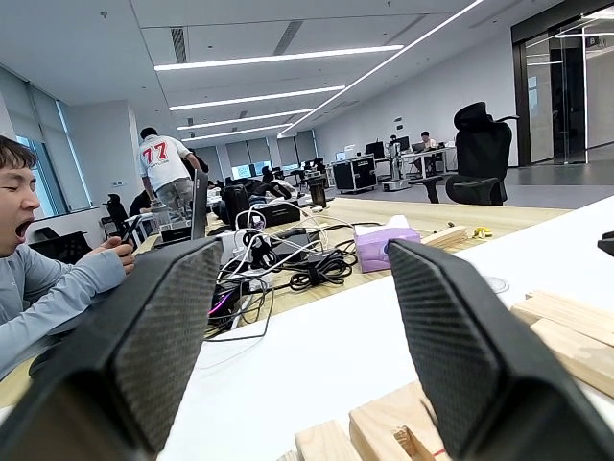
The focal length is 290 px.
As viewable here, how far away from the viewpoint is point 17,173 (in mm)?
570

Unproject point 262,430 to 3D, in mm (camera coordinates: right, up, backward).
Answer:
(-39, -181, -272)

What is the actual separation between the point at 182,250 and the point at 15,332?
655 mm

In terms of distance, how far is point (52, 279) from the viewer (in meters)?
0.767

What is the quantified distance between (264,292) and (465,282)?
1.673ft

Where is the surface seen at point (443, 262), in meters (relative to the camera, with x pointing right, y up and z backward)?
(0.033, -0.006, -0.069)

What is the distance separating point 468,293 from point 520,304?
0.398m

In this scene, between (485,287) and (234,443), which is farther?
(234,443)

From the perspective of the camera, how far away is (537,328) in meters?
0.301

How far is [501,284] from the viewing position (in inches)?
17.55

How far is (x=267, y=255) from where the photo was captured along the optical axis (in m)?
0.645

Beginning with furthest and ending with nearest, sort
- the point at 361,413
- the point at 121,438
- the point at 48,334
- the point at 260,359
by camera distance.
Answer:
the point at 48,334 → the point at 260,359 → the point at 361,413 → the point at 121,438

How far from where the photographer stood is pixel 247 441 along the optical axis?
0.264m

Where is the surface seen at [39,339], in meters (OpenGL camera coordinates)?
(-0.475, -0.184, -0.517)

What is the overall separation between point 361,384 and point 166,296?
29.1cm

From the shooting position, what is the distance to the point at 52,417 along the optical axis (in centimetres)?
4.4

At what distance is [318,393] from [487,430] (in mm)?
281

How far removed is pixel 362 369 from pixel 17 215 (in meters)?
0.704

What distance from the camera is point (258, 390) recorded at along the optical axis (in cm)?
32.6

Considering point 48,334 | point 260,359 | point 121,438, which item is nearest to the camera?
point 121,438

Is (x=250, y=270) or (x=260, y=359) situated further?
(x=250, y=270)

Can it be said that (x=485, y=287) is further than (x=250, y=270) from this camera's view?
No

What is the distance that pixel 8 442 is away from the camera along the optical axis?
0.038 metres
